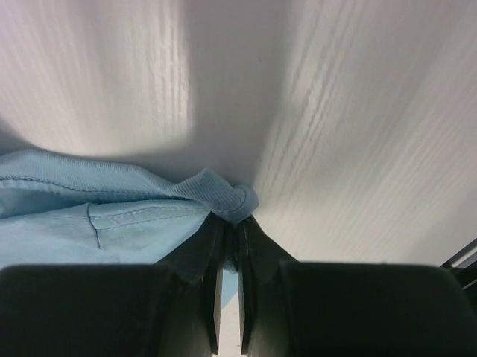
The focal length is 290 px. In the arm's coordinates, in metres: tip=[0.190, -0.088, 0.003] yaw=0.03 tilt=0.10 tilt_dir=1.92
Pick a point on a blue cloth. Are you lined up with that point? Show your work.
Blue cloth: pixel (70, 210)
Spot straight below the gripper: (231, 212)
Offset right in the image ≈ -0.072 m
Offset up in the image ≈ 0.015 m
Image right, in the arm's axes = (cos(yaw), sin(yaw)) = (cos(0.03), sin(0.03)) = (1.000, 0.030)
Image up, in the arm's axes = (-sin(yaw), cos(yaw)) = (-0.030, 1.000)
Move = offset right × image right + offset up × image up = -0.072 × (1.000, 0.030) + 0.015 × (-0.030, 1.000) = (-0.072, 0.013) m
Goal = tip + move = (0.190, -0.088) + (-0.072, 0.013) = (0.118, -0.075) m
Distance to move = √((-0.072)² + 0.013²) = 0.073 m
Lined up (within 0.02 m)? 0.073 ≥ 0.02, so no
